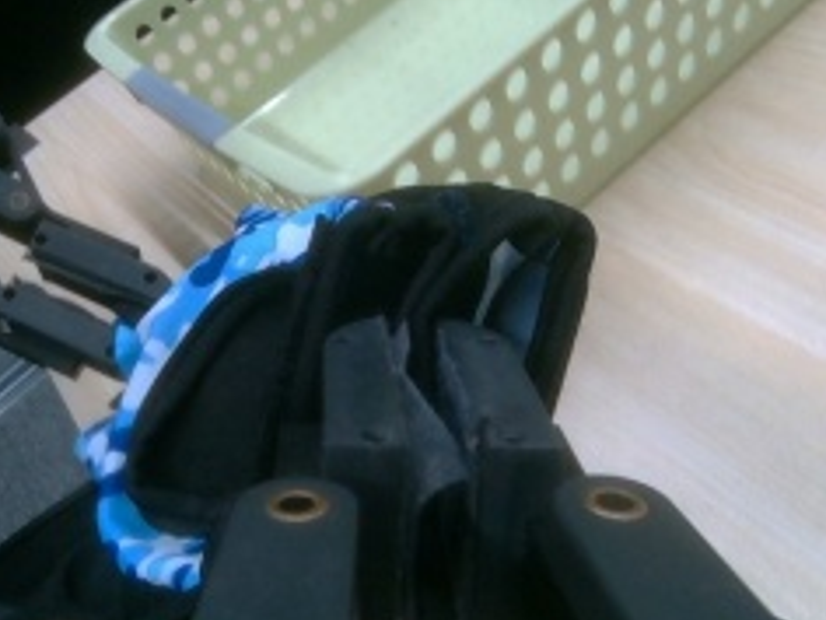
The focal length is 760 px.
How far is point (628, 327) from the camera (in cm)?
24.3
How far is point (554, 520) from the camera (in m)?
0.07
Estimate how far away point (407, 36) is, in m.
0.40
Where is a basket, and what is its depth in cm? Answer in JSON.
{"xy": [379, 50], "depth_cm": 39.7}
